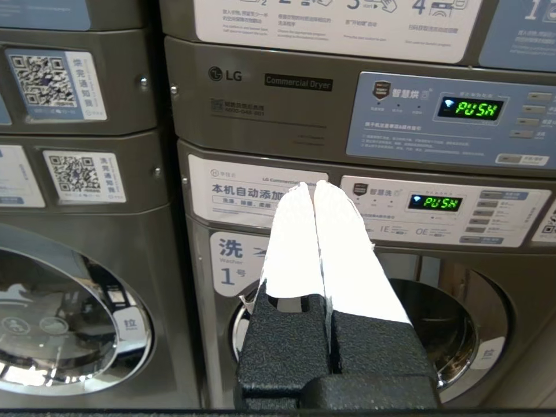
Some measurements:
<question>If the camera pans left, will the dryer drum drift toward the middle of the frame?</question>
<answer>yes</answer>
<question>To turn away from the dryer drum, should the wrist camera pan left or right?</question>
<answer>right</answer>
